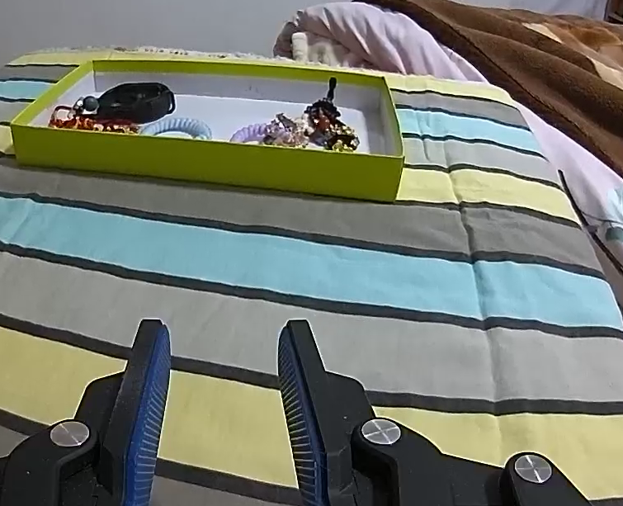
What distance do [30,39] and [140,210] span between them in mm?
1198

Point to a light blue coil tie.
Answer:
[179,125]

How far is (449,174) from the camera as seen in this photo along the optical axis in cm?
36.7

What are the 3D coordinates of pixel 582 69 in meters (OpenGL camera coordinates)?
(0.412, 0.253, -0.641)

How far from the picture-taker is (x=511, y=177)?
36.6 centimetres

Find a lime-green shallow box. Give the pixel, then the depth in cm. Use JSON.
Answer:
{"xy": [208, 159], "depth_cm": 31.8}

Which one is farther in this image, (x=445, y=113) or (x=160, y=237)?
(x=445, y=113)

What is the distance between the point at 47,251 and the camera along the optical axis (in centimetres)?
26.3

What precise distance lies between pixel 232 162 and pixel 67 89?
195mm

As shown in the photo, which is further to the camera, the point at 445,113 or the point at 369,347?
the point at 445,113

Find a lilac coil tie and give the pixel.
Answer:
(253,130)

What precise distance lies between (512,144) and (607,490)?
311mm

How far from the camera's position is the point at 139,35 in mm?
1273

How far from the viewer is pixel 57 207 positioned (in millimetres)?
295

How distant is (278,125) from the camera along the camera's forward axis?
36.9cm

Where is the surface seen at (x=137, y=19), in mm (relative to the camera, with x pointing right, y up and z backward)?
(-466, 647, -1239)

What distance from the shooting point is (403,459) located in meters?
0.078

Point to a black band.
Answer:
(135,101)

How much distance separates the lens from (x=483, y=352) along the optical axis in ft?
0.787

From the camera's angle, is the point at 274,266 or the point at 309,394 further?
the point at 274,266

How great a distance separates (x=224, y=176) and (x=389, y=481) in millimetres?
274
